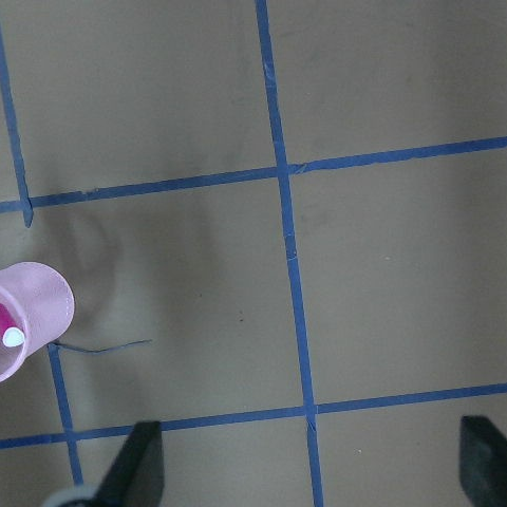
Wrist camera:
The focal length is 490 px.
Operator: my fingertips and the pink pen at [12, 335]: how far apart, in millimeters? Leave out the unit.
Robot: 291
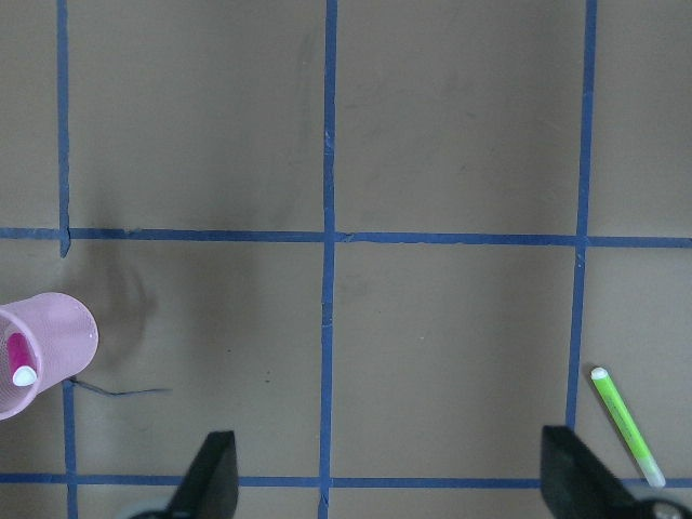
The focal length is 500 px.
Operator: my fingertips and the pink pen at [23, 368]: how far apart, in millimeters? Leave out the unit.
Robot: 321
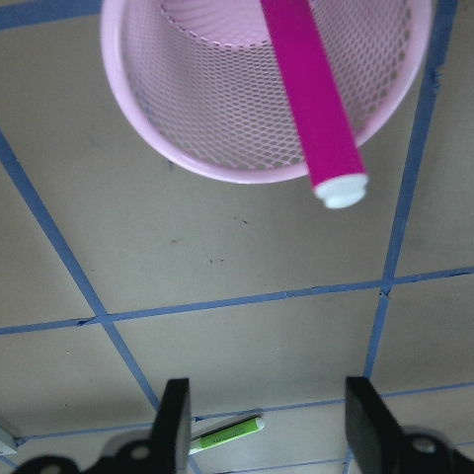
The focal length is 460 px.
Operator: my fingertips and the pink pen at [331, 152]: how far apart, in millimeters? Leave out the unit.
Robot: 93
